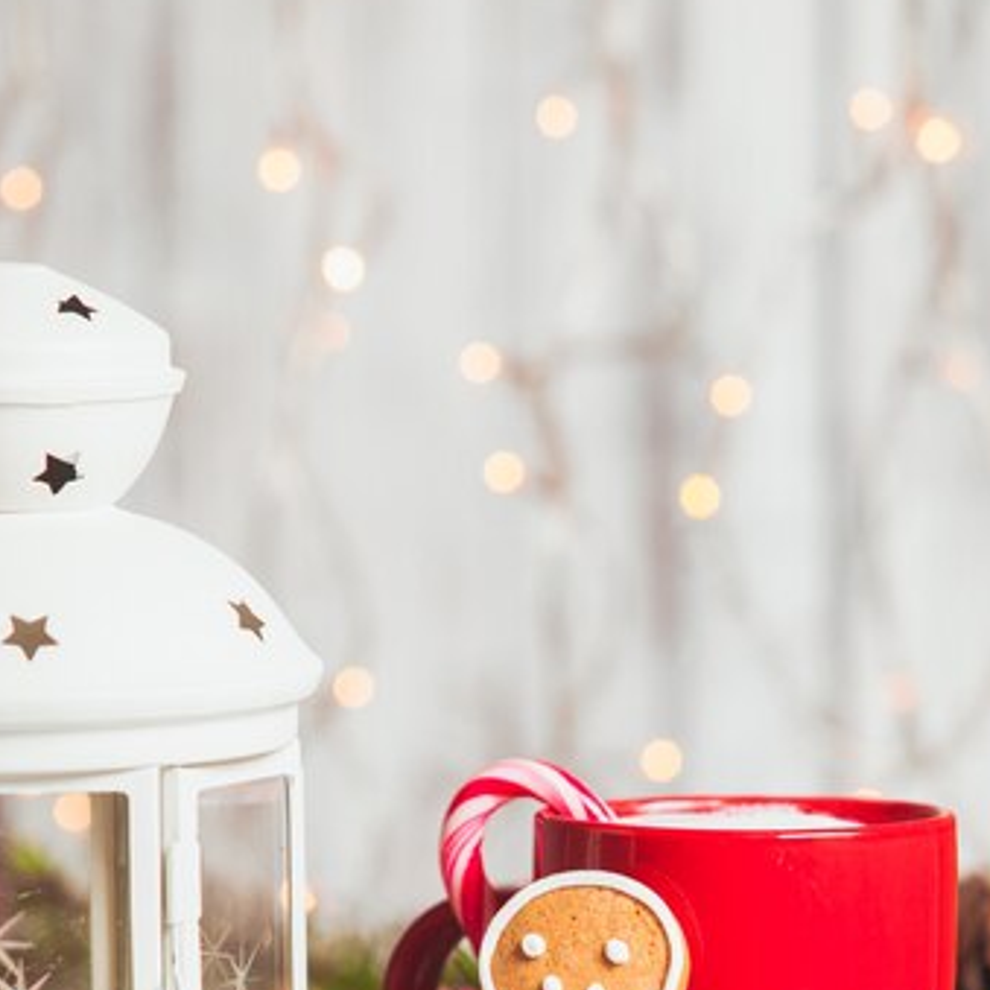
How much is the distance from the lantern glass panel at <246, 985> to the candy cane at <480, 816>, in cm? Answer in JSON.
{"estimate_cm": 6.2}

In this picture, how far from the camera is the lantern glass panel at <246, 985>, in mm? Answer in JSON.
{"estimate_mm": 816}

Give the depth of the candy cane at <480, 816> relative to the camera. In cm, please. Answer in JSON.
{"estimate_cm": 84.5}

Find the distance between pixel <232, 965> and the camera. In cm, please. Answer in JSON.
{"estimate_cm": 81.2}

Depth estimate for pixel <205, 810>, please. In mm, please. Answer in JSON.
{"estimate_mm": 809}

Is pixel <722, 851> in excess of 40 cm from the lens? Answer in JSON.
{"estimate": true}

